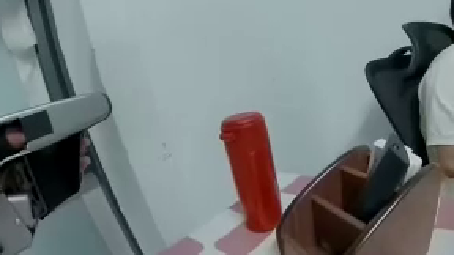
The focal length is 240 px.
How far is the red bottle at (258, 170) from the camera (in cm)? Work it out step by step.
True size ≈ 5.8 cm
Edges: (234, 177), (274, 167)
Apparent size = √((274 − 234)² + (177 − 167)²) = 41 px
Distance = focal length × true size ÷ apparent size = 240 × 5.8 ÷ 41 = 34.0 cm
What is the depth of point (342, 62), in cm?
103.6
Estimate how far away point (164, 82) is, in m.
0.574
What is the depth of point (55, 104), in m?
0.159
